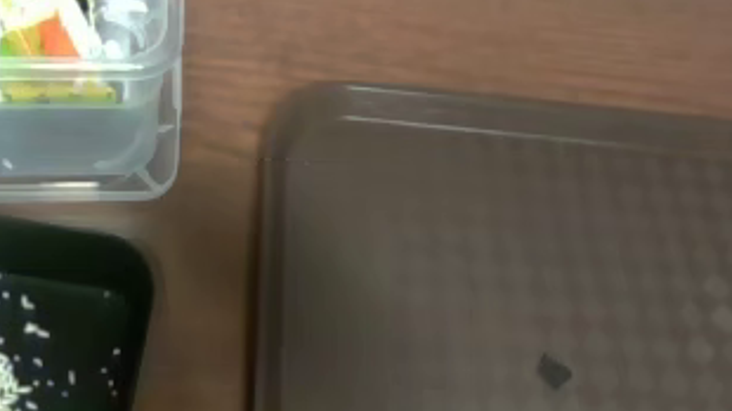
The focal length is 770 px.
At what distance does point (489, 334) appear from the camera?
38.5 centimetres

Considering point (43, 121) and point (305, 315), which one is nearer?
point (43, 121)

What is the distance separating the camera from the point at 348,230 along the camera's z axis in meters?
0.393

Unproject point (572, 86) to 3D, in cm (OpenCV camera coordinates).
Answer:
(11.9, -7.1, 47.7)

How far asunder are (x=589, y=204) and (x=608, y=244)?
0.079 ft

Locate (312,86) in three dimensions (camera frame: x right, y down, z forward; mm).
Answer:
(-31, -67, 433)

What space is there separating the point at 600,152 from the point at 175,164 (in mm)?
238

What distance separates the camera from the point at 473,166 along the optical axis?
0.430 meters

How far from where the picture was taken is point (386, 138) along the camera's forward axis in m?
0.426

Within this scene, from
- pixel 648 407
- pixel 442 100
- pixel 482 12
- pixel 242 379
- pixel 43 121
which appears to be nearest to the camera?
pixel 43 121

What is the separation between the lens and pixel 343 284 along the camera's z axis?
1.240 ft

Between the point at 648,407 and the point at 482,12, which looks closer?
the point at 648,407

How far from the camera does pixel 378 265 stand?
15.26 inches

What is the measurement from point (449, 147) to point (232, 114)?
12.0 centimetres

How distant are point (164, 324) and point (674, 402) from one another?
0.245m

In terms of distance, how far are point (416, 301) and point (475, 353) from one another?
0.120ft

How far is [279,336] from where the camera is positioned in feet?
1.171

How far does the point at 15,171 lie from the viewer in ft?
1.164

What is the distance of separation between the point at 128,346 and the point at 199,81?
0.157m

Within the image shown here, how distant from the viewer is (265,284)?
36.6 cm

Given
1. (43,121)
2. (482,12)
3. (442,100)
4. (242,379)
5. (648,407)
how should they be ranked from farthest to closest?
(482,12)
(442,100)
(648,407)
(242,379)
(43,121)

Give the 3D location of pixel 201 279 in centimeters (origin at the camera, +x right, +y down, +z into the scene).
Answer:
(-8.0, 3.6, 36.4)

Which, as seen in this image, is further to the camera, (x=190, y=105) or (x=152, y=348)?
(x=190, y=105)
